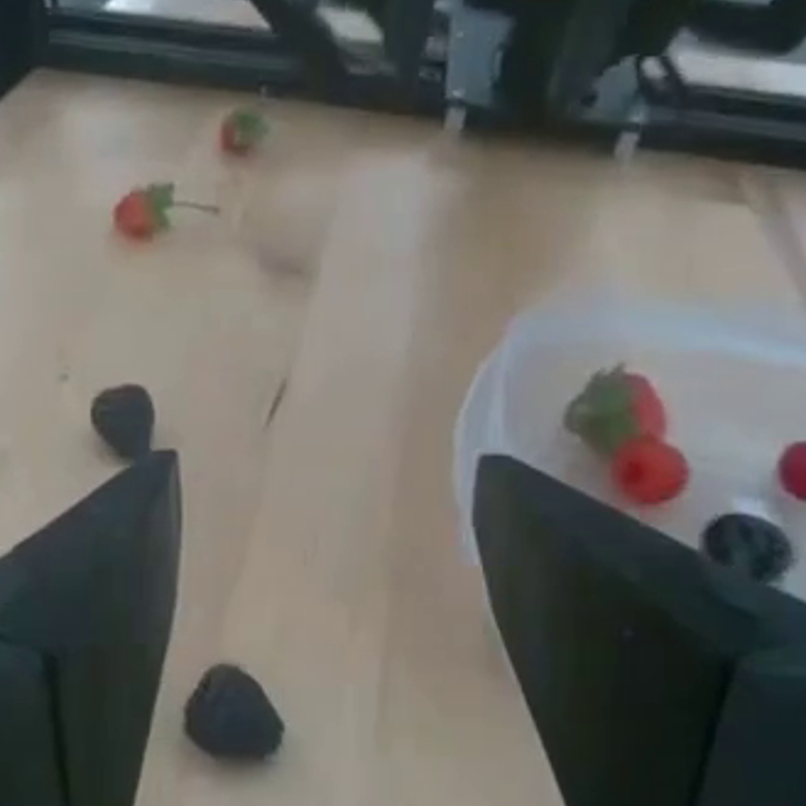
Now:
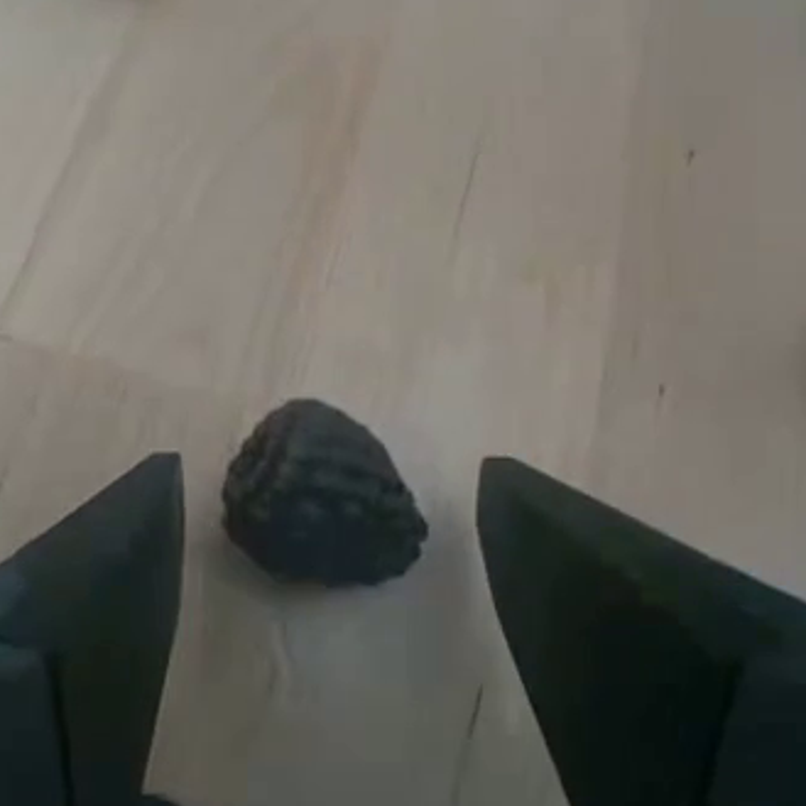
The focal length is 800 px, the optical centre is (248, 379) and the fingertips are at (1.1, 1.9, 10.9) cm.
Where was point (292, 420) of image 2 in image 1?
[213, 672]
